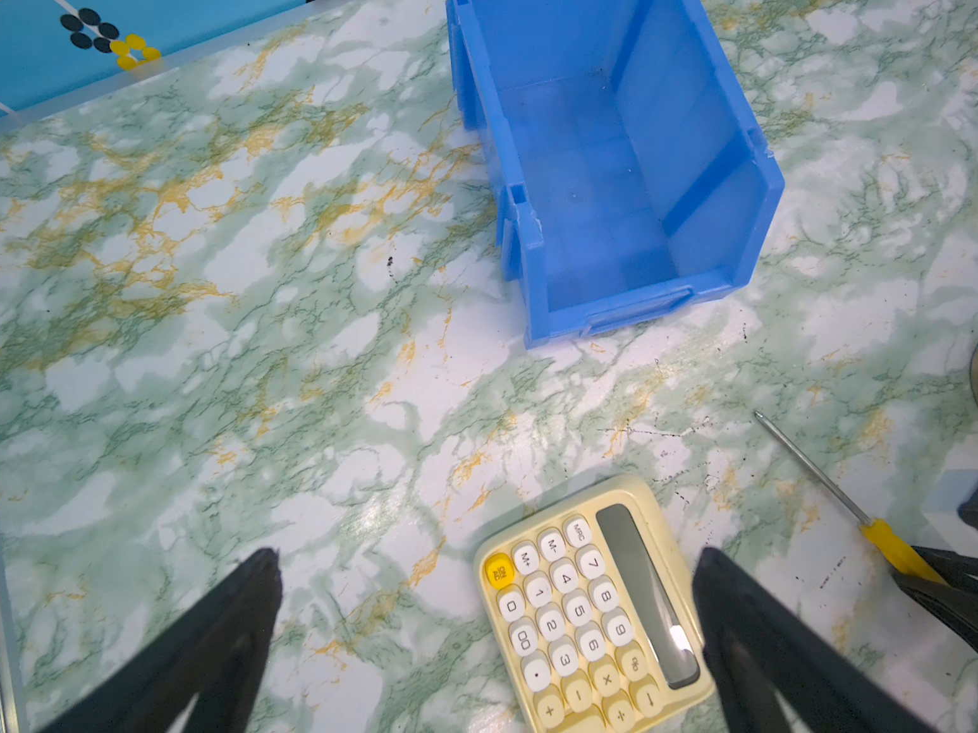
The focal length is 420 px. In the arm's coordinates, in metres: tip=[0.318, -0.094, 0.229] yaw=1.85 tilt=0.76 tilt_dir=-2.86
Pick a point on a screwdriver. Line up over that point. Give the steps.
Screwdriver: pixel (901, 555)
Spot straight below the gripper: (476, 498)
Gap right in the image ~ 0.283 m
Gap up in the image ~ -0.035 m
Image right, in the arm's axes = (cos(yaw), sin(yaw)) = (cos(1.85), sin(1.85)) = (-0.276, 0.961)
Image up, in the arm's axes = (-sin(yaw), cos(yaw)) = (-0.961, -0.276)
Move = gap right * image right + gap up * image up = 0.283 * (-0.276, 0.961) + (-0.035) * (-0.961, -0.276) = (-0.044, 0.282) m
New position = tip + move = (0.318, -0.094) + (-0.044, 0.282) = (0.274, 0.188) m
Distance to move = sqrt((-0.044)**2 + 0.282**2) = 0.285 m
Lined up before moving (within 0.02 m)? 0.285 >= 0.02, so no
